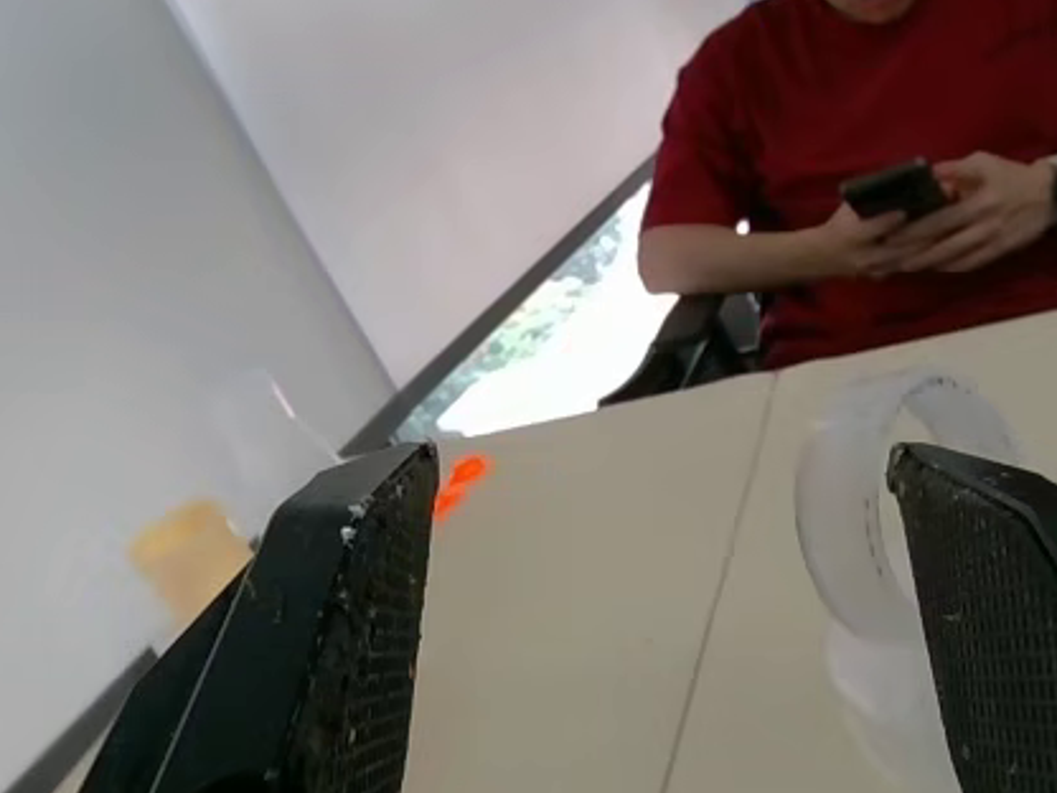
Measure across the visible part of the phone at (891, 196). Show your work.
True size ≈ 7.6 cm
Edge pixels: (852, 210), (938, 181)
Size in pixels = √((938 - 852)² + (210 - 181)²) = 91 px
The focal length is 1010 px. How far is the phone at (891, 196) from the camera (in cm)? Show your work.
Distance from the camera = focal length · true size / size in pixels = 1010 · 7.6 / 91 = 84.4 cm
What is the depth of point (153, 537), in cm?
53.7
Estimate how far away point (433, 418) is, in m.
1.125
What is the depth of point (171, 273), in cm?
86.5
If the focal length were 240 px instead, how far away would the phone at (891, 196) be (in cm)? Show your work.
Distance from the camera = focal length · true size / size in pixels = 240 · 7.6 / 91 = 20.0 cm
